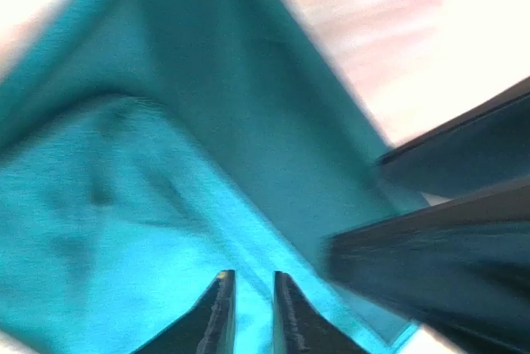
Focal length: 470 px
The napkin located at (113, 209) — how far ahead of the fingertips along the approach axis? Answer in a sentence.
It's 3.5 centimetres.
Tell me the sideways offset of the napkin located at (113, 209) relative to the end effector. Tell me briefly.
5.3 centimetres to the left.
